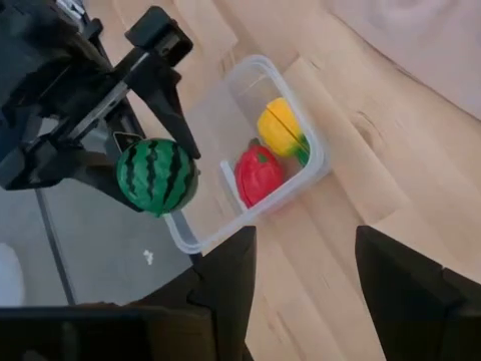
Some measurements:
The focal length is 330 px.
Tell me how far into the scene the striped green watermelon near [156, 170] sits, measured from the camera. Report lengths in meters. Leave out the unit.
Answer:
0.234
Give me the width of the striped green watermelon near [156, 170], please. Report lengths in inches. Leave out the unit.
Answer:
2.3
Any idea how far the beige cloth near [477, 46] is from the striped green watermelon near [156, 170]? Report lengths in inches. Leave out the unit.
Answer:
10.8
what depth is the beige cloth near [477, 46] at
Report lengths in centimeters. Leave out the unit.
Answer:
26.7
